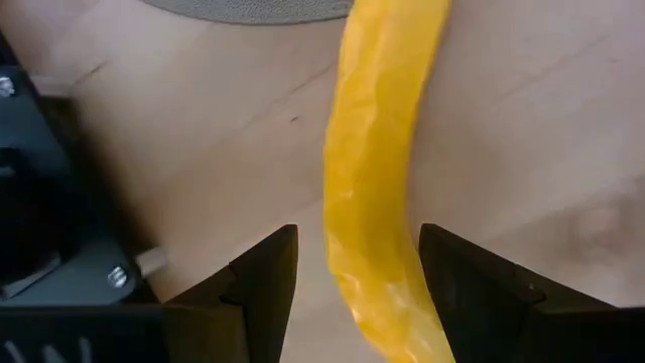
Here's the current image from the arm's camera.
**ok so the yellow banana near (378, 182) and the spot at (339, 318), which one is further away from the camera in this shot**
spot at (339, 318)

